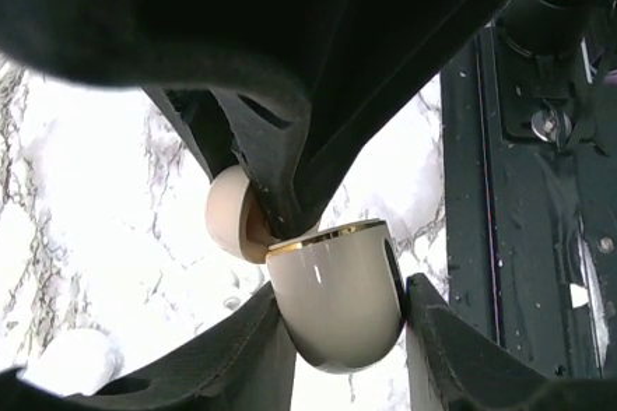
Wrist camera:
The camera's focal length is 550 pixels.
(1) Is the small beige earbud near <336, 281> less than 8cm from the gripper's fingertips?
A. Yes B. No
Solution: A.
